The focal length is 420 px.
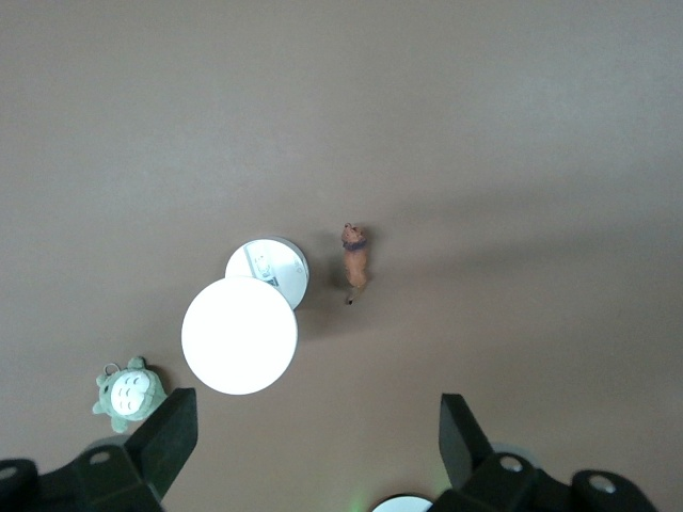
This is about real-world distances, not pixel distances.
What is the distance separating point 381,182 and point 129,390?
47.7cm

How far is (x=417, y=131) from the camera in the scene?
0.583m

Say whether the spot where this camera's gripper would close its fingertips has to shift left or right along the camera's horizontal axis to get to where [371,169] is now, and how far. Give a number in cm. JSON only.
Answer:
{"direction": "right", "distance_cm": 4.9}

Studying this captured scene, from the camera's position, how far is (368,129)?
1.914ft

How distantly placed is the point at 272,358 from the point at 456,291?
1.086 feet

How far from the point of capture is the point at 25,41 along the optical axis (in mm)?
560

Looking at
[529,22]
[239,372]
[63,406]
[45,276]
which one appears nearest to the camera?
[239,372]

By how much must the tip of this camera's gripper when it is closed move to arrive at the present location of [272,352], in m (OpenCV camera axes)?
(-0.061, 0.029, 0.246)

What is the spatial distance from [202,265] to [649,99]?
2.244 ft

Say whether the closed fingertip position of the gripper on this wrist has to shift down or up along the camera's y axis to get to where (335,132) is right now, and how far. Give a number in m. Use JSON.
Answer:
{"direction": "up", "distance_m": 0.243}

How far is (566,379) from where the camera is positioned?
25.96 inches

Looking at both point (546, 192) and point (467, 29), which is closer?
point (467, 29)

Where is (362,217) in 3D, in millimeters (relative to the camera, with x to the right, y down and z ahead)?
(26, -64, 608)

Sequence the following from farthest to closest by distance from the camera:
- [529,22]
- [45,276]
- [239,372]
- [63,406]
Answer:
1. [63,406]
2. [45,276]
3. [529,22]
4. [239,372]

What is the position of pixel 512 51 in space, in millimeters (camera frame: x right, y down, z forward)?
(230, -286, 562)

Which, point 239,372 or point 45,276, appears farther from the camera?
point 45,276

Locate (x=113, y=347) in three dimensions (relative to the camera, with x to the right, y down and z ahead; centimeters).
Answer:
(-36.5, 13.7, 64.9)

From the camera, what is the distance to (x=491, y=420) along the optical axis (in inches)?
26.53

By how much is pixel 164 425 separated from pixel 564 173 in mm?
625

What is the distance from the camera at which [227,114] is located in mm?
579

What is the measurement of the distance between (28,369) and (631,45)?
1.017 m

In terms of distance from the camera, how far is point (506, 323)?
641mm

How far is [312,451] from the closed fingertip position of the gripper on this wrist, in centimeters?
58.4

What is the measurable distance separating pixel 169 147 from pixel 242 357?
1.139 feet

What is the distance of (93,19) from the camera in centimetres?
55.4

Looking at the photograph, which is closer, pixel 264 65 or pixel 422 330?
pixel 264 65

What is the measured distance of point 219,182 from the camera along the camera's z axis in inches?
23.55
